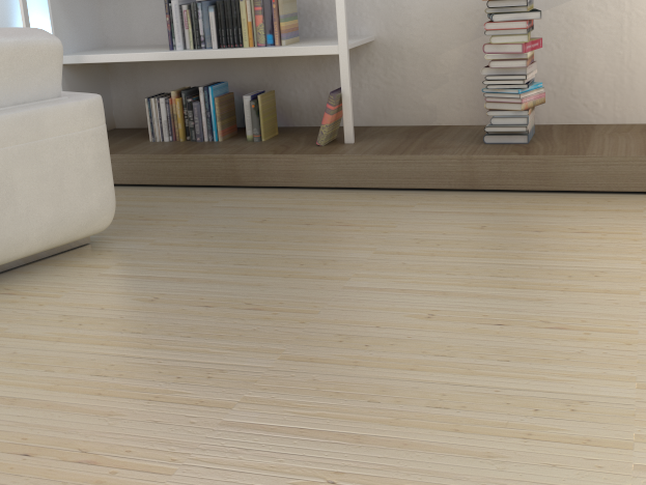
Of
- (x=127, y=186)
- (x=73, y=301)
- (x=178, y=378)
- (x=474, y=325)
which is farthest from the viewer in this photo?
(x=127, y=186)

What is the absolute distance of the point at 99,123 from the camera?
345 cm

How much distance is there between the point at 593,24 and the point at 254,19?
1.61 meters

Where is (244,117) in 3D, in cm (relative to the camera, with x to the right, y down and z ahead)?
(-43, -68, 500)

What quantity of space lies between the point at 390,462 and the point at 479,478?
19cm

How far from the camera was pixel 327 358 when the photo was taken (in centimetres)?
243

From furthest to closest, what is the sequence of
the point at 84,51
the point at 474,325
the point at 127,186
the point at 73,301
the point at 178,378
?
the point at 84,51 → the point at 127,186 → the point at 73,301 → the point at 474,325 → the point at 178,378

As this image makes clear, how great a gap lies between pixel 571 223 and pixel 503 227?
0.25m

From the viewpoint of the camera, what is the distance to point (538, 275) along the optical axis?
115 inches

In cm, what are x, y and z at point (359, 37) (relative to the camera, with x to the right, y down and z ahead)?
(18, -102, 454)

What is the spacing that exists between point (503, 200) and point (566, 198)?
0.84 ft

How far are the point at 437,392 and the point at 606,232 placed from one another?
1.38 meters

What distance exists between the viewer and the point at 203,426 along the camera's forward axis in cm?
212

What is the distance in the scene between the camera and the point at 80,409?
7.36 ft

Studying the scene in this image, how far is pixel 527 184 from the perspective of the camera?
12.7ft

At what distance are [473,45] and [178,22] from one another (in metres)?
1.46

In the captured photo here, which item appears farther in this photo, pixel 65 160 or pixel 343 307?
pixel 65 160

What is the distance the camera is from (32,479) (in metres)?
1.95

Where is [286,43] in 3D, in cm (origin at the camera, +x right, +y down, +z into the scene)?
(-17, -96, 439)

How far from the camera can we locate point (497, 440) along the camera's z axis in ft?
6.43

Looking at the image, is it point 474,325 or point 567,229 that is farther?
point 567,229

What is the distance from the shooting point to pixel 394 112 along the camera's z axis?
471cm
